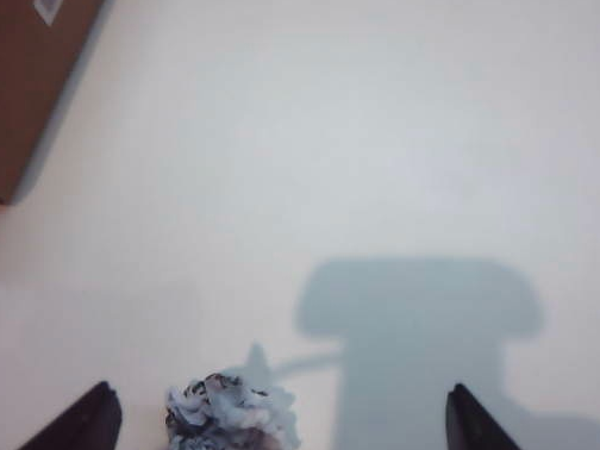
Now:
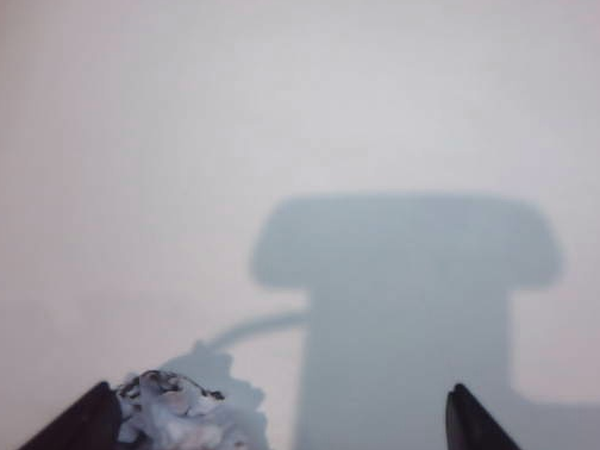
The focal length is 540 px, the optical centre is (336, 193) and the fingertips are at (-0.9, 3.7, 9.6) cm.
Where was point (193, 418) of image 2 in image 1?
[246, 408]
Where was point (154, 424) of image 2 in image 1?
[220, 410]
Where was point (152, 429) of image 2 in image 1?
[219, 413]
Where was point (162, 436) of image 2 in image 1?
[226, 418]
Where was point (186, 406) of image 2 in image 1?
[242, 398]
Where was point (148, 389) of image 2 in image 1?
[212, 388]
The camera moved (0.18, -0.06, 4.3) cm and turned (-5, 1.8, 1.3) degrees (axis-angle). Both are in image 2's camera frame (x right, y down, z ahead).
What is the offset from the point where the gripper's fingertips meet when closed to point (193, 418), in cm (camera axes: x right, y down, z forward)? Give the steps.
Same point in image 1: (246, 408)
Lens distortion: small
Without the rotation = (246, 408) rotated by (5, -1.8, -1.3) degrees = (236, 358)
Disparity in y = 358 - 418 = -60 px
Pixels from centre = 358 - 193 = 165 px
Depth = (focal length × move down - pixels from centre × move ahead) / disparity = (540 × (-0.06) - 165 × 4.3) / (-60) = (-32.4 - 709.5) / (-60) = -741.9 / (-60) = 12.4 cm
Right of the camera = (x - centre x) × depth / focal length = (193 - 336) × 12.4 / 540 = -3.3 cm
Down from the camera = (y - centre y) × depth / focal length = (418 - 193) × 12.4 / 540 = 5.2 cm
From the fingertips = (right, down, depth) - fingertips = (-3.3, 5.2, 12.4) - (-0.9, 3.7, 9.6) = (-2.4, 1.5, 2.8) cm
Between the fingers? no
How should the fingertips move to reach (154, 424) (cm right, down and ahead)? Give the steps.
Same point in image 1: (220, 410)
Lens distortion: small
Without the rotation = (220, 410) rotated by (5, -1.8, -1.3) degrees = (210, 361)
Disparity in y = 361 - 424 = -63 px
Pixels from centre = 361 - 193 = 168 px
Depth = (focal length × move down - pixels from centre × move ahead) / disparity = (540 × (-0.06) - 168 × 4.3) / (-63) = (-32.4 - 722.4) / (-63) = -754.8 / (-63) = 12.0 cm
Right of the camera = (x - centre x) × depth / focal length = (154 - 336) × 12.0 / 540 = -4.0 cm
Down from the camera = (y - centre y) × depth / focal length = (424 - 193) × 12.0 / 540 = 5.1 cm
From the fingertips = (right, down, depth) - fingertips = (-4.0, 5.1, 12.0) - (-0.9, 3.7, 9.6) = (-3.1, 1.4, 2.4) cm
Between the fingers? no
